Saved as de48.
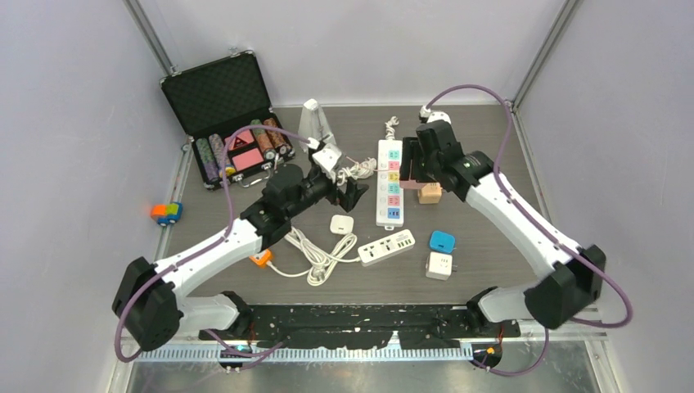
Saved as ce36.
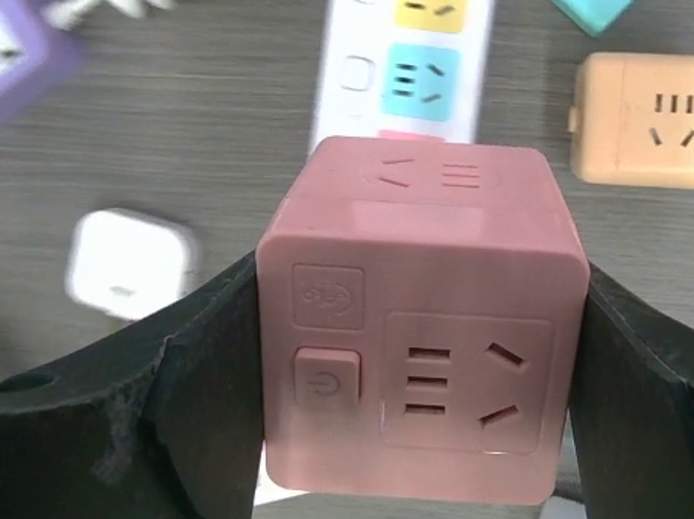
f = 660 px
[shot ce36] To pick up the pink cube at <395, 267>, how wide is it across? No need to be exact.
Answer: Approximately 2 inches
